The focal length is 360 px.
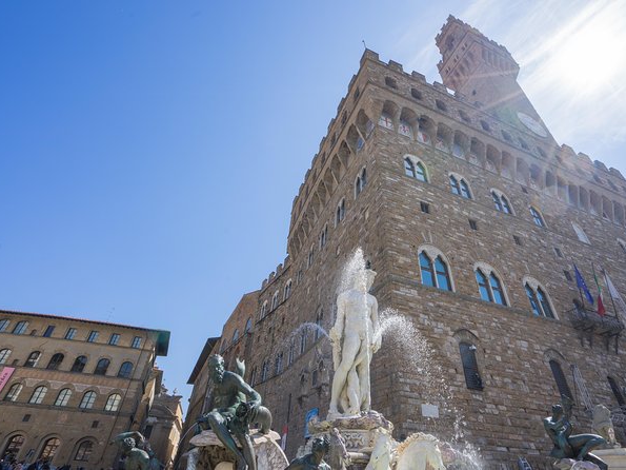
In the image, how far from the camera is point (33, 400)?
23.6 m

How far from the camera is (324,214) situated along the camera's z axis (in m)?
17.3

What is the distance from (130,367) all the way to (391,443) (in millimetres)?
26947

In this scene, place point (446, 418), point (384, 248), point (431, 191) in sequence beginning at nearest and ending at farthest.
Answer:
point (446, 418) < point (384, 248) < point (431, 191)

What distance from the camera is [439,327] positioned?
30.2 feet

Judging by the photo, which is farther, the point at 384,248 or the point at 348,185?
the point at 348,185

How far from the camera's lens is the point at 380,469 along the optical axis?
12.8ft

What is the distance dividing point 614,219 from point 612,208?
622mm

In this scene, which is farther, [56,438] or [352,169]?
[56,438]

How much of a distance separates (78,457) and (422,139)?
2623cm

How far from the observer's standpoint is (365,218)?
1203cm

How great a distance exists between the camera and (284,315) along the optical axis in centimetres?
1924

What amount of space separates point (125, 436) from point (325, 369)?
25.7 ft

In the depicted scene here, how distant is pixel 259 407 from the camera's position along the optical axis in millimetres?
3673

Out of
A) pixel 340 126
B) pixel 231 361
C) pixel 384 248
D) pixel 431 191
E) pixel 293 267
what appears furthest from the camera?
pixel 231 361

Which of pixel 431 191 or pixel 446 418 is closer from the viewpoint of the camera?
pixel 446 418

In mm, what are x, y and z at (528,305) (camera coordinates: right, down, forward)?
(6856, 2217, 11315)

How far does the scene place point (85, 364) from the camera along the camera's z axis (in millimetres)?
25724

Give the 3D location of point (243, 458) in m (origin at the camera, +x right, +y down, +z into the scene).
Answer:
(-0.60, 1.94, 3.16)

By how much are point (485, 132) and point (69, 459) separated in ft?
94.4

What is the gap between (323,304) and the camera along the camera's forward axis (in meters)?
13.7

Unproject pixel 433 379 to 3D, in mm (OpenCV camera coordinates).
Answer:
(2778, 3309, 8226)

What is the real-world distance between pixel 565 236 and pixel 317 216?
11066 millimetres
